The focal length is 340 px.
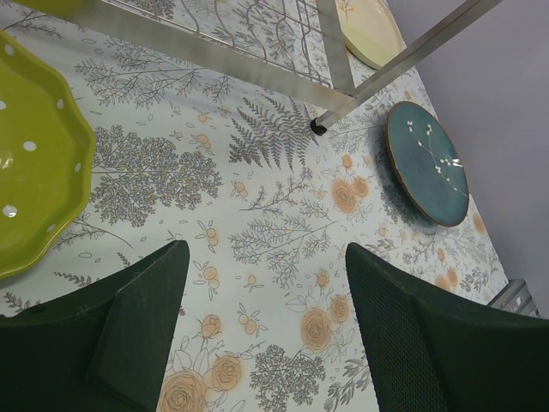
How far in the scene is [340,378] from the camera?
1.111ft

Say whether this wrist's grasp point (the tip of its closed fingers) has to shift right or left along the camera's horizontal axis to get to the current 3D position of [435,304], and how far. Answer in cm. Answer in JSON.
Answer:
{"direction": "right", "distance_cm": 4.1}

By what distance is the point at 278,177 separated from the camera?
1.235 feet

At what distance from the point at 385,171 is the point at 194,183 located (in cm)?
31.3

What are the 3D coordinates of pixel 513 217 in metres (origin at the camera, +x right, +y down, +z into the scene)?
(0.471, 0.016, 0.638)

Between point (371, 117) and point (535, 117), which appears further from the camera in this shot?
point (535, 117)

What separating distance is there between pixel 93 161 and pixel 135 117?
59 millimetres

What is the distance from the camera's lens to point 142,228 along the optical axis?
0.897ft

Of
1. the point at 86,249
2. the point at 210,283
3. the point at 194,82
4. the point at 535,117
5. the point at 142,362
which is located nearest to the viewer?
the point at 142,362

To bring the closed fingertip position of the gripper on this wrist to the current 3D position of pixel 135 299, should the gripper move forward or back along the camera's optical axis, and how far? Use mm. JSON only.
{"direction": "back", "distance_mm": 56}

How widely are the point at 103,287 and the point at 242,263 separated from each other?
22.7 centimetres

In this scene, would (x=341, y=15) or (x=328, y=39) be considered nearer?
(x=328, y=39)

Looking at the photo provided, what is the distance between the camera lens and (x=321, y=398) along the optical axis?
320mm

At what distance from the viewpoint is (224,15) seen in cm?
40.9

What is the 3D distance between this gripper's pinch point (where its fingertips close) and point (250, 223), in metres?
0.19

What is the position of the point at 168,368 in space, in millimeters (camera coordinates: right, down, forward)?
(-75, 120, 251)

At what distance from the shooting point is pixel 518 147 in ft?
2.00

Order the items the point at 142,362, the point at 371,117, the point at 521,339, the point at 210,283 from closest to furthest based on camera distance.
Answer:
the point at 521,339 → the point at 142,362 → the point at 210,283 → the point at 371,117

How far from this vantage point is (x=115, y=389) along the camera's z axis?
0.08 meters

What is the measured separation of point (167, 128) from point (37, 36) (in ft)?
0.40

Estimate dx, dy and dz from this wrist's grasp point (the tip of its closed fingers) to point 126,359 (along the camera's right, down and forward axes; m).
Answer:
(-0.036, 0.022, -0.061)

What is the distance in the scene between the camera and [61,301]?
0.08 m

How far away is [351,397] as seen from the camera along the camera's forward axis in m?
0.34

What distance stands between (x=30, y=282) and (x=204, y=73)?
258 millimetres

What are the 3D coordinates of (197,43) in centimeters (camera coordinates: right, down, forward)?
(-5.8, -13.6, 27.5)

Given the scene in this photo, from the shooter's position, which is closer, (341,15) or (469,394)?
(469,394)

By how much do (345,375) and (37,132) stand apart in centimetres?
35.0
